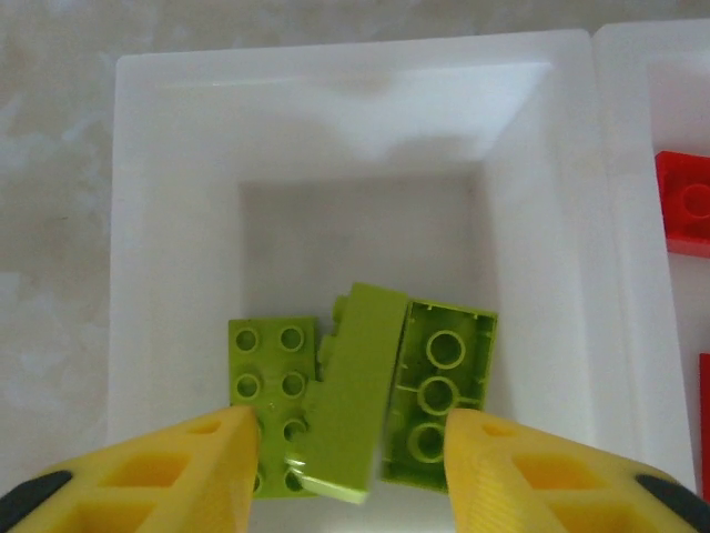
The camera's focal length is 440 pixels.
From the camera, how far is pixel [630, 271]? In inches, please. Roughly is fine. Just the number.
4
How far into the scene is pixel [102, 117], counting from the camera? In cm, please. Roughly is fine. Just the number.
19
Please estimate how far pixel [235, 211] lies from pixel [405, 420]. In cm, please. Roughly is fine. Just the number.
10
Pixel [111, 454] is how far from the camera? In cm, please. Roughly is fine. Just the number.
7
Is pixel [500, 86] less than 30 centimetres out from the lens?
yes
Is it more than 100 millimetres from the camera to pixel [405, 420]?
yes
